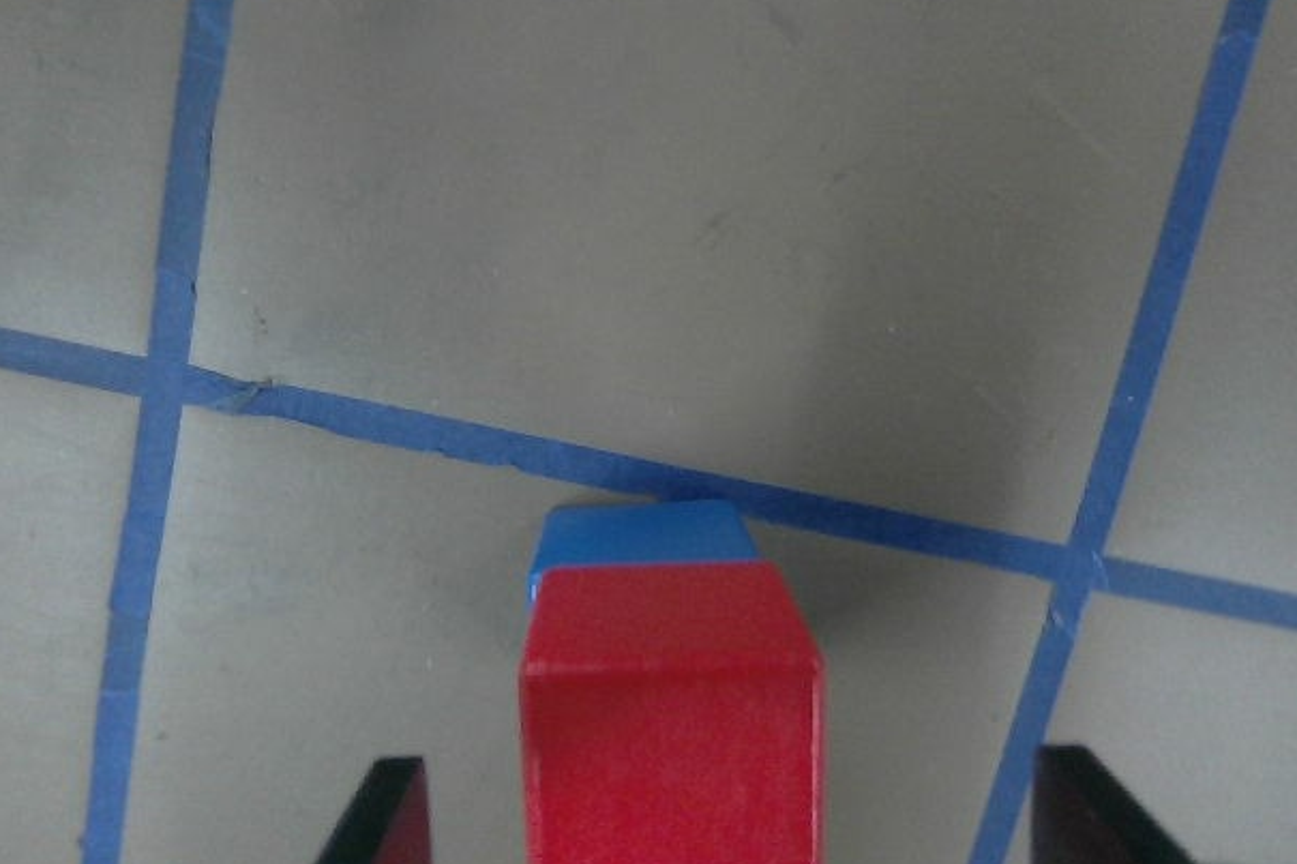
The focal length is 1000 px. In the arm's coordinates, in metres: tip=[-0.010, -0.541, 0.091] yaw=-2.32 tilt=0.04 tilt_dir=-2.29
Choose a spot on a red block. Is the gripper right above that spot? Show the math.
Red block: at (672, 676)
Where the gripper would land: (722, 771)
Offset right in the picture ≈ -0.008 m
Offset up in the picture ≈ 0.016 m
Picture right, in the arm's axes = (cos(yaw), sin(yaw)) = (cos(-2.32), sin(-2.32)) = (-0.681, -0.732)
Picture up, in the arm's axes = (-sin(yaw), cos(yaw)) = (0.732, -0.681)
Move = offset right × picture right + offset up × picture up = -0.008 × (-0.681, -0.732) + 0.016 × (0.732, -0.681) = (0.017, -0.005) m
Goal = tip + move = (-0.010, -0.541) + (0.017, -0.005) = (0.007, -0.546) m
Distance to move = √(0.017² + (-0.005)²) = 0.018 m
Lined up (within 0.02 m)? 0.018 < 0.02, so yes
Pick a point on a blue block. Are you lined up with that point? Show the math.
Blue block: at (699, 530)
Where the gripper would land: (722, 771)
Offset right in the picture ≈ 0.003 m
Offset up in the picture ≈ 0.023 m
Picture right, in the arm's axes = (cos(yaw), sin(yaw)) = (cos(-2.32), sin(-2.32)) = (-0.681, -0.732)
Picture up, in the arm's axes = (-sin(yaw), cos(yaw)) = (0.732, -0.681)
Move = offset right × picture right + offset up × picture up = 0.003 × (-0.681, -0.732) + 0.023 × (0.732, -0.681) = (0.015, -0.018) m
Goal = tip + move = (-0.010, -0.541) + (0.015, -0.018) = (0.005, -0.559) m
Distance to move = √(0.015² + (-0.018)²) = 0.023 m
Lined up (within 0.02 m)? 0.023 ≥ 0.02, so no
